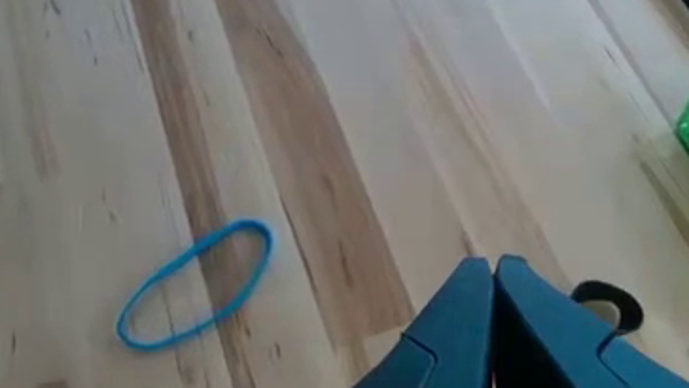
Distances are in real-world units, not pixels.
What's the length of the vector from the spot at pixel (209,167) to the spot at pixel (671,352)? around 25.7 centimetres
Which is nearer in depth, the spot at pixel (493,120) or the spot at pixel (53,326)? the spot at pixel (53,326)
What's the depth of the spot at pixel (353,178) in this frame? around 32.6 centimetres
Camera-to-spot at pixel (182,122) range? around 32.6 centimetres
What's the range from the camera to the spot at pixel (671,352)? around 30.6 centimetres
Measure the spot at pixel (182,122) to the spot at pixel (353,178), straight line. around 9.0 centimetres
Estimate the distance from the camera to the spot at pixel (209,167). around 31.5 centimetres
